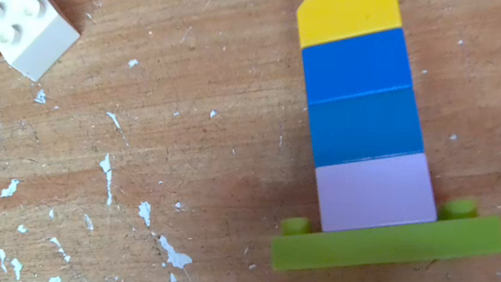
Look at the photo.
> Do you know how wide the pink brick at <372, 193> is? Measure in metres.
0.019 metres
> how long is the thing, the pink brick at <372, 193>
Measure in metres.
0.032 metres
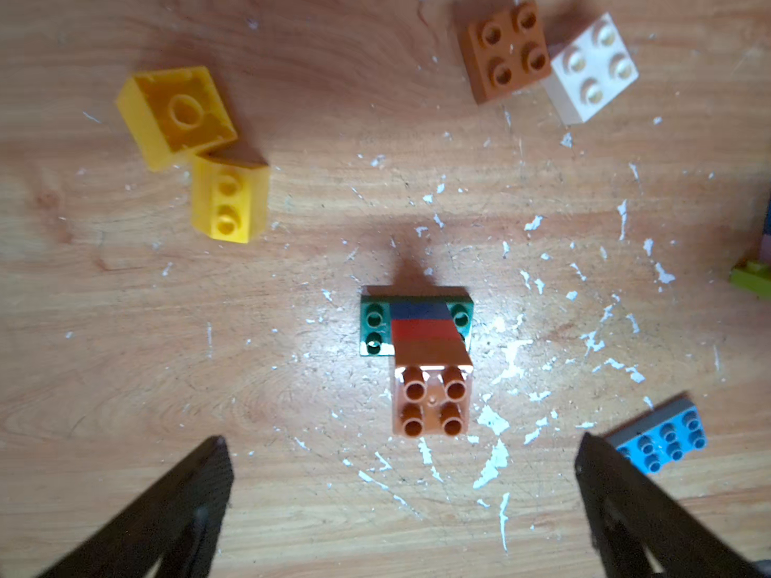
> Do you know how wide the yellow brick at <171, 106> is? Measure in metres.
0.041 metres
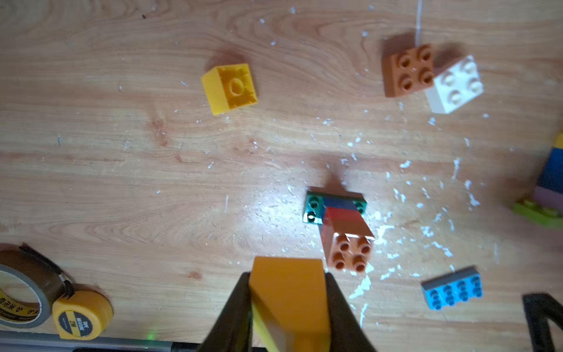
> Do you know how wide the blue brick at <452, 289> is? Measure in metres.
0.035 metres
